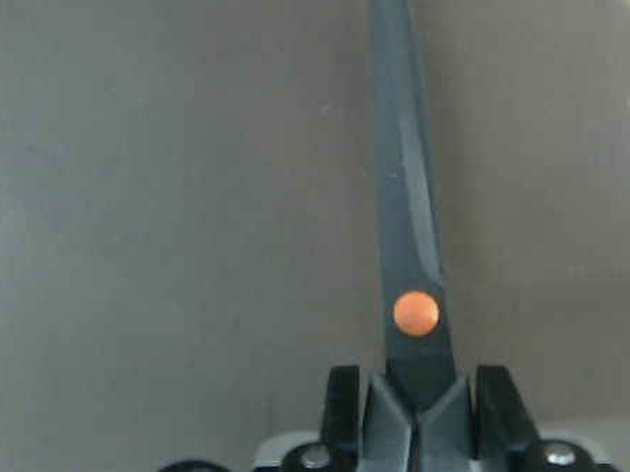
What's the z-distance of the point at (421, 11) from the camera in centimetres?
around 13.6 cm
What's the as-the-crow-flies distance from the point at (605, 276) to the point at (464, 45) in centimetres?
around 5.8 cm
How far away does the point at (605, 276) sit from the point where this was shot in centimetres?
around 13.7 cm
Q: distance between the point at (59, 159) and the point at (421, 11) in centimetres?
around 8.8 cm
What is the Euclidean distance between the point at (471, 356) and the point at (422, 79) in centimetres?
around 6.2 cm
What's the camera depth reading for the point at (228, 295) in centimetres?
around 15.1 cm
